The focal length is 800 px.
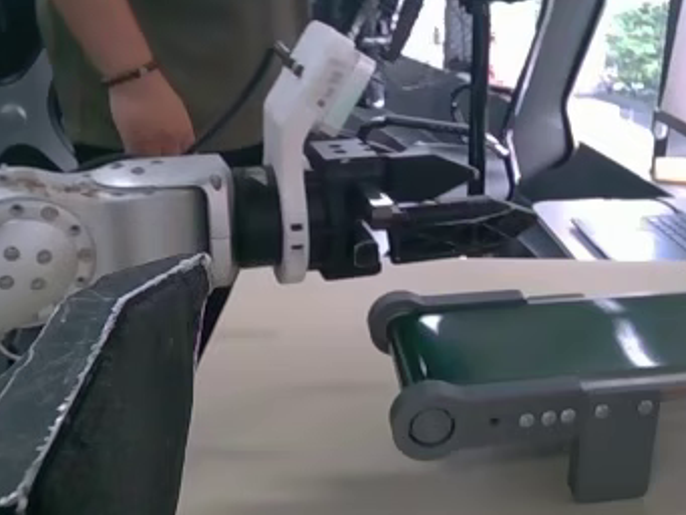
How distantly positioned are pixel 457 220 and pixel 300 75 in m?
0.107

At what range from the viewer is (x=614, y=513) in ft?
1.319

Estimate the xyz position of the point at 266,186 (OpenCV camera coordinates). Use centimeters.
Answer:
(-3.4, -3.3, 37.3)

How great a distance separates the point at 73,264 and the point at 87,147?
2.209ft

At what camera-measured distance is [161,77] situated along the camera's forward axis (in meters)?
0.891

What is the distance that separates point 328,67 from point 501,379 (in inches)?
6.71

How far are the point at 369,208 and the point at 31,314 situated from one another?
0.499 feet

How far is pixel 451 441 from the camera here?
1.242ft

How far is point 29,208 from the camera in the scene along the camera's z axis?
33.0 centimetres

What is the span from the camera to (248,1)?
94.0 centimetres

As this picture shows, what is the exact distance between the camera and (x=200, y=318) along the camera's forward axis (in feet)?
0.333

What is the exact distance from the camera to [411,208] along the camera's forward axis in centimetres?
39.5

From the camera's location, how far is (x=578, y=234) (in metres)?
1.152

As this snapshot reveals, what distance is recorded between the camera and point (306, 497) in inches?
16.35

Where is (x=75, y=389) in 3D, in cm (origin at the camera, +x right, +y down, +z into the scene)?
(-2.2, 1.1, 6.8)

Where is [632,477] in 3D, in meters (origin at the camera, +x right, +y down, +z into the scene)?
(0.148, 0.113, 0.404)
